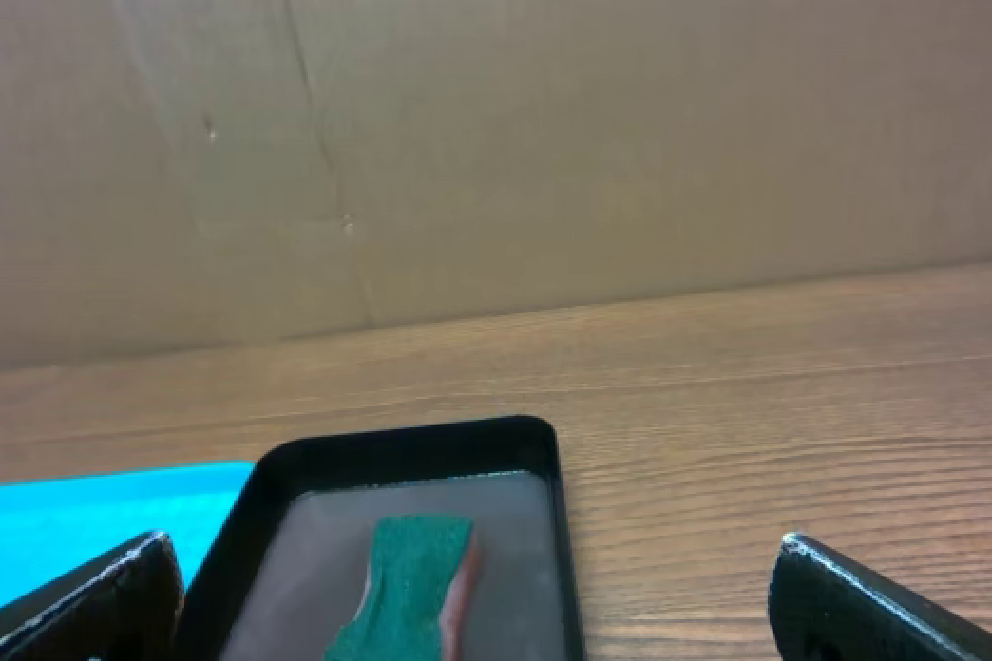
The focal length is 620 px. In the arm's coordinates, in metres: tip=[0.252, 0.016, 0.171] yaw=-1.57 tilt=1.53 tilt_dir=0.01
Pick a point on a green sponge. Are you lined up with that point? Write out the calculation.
Green sponge: at (386, 639)
Where the gripper would land, going straight down: below the image
Gap right in the image ≈ -0.063 m
Gap up in the image ≈ 0.114 m
Image right, in the arm's axes = (cos(yaw), sin(yaw)) = (cos(-1.57), sin(-1.57)) = (0.001, -1.000)
Image up, in the arm's axes = (-sin(yaw), cos(yaw)) = (1.000, 0.001)
Move = gap right × image right + gap up × image up = -0.063 × (0.001, -1.000) + 0.114 × (1.000, 0.001) = (0.114, 0.063) m
Target = tip + move = (0.252, 0.016) + (0.114, 0.063) = (0.366, 0.079) m
Distance to move = √(0.114² + 0.063²) = 0.130 m
Lined up (within 0.02 m)? 0.130 ≥ 0.02, so no
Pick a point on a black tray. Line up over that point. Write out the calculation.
Black tray: at (276, 589)
Where the gripper would land, going straight down: below the image
Gap right in the image ≈ -0.139 m
Gap up in the image ≈ 0.172 m
Image right, in the arm's axes = (cos(yaw), sin(yaw)) = (cos(-1.57), sin(-1.57)) = (0.001, -1.000)
Image up, in the arm's axes = (-sin(yaw), cos(yaw)) = (1.000, 0.001)
Move = gap right × image right + gap up × image up = -0.139 × (0.001, -1.000) + 0.172 × (1.000, 0.001) = (0.172, 0.139) m
Target = tip + move = (0.252, 0.016) + (0.172, 0.139) = (0.424, 0.155) m
Distance to move = √(0.172² + 0.139²) = 0.221 m
Lined up before the move (within 0.02 m)? 0.221 ≥ 0.02, so no
